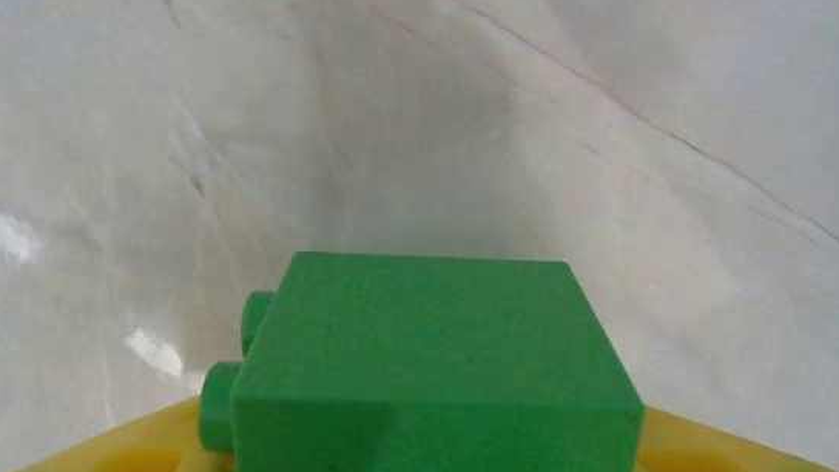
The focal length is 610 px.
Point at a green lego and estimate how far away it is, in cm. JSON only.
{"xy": [420, 406], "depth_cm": 5.5}
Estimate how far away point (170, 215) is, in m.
0.093
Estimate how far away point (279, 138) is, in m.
0.091
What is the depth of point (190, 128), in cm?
8.9
